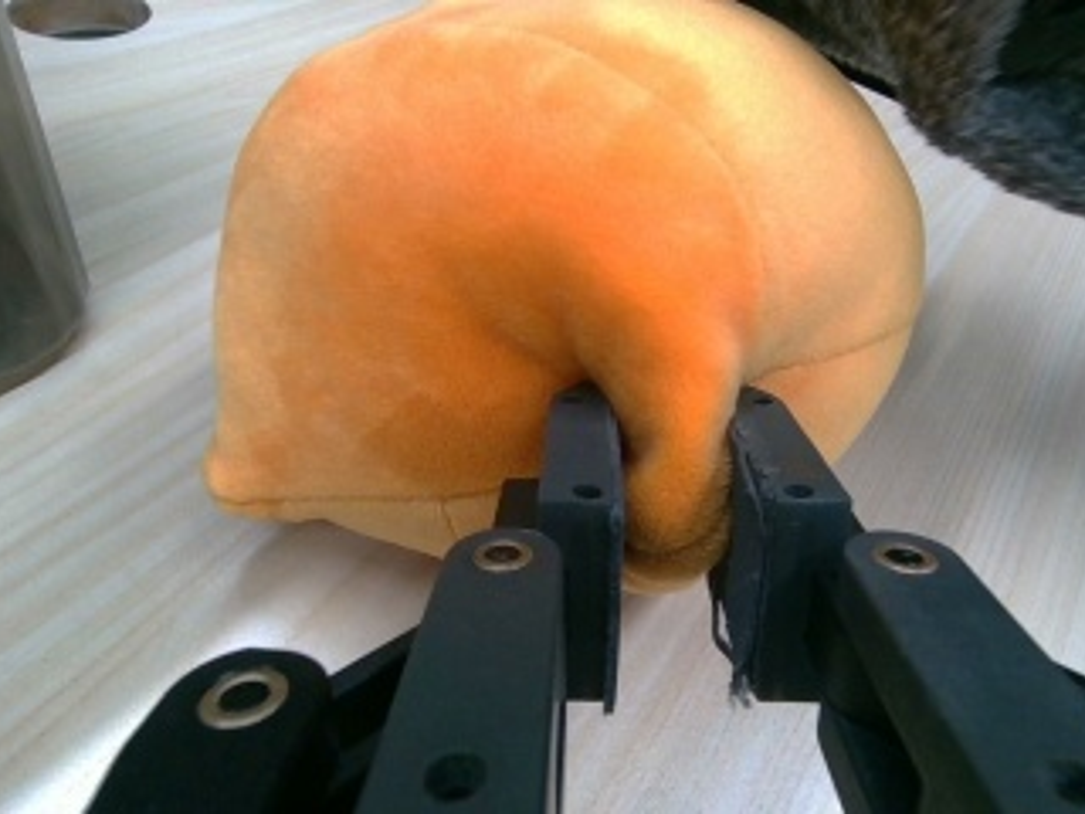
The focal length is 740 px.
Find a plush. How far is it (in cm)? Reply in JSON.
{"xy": [557, 289], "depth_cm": 9.2}
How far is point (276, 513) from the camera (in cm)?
13.6
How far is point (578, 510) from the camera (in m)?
0.076
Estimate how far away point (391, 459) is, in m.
0.112
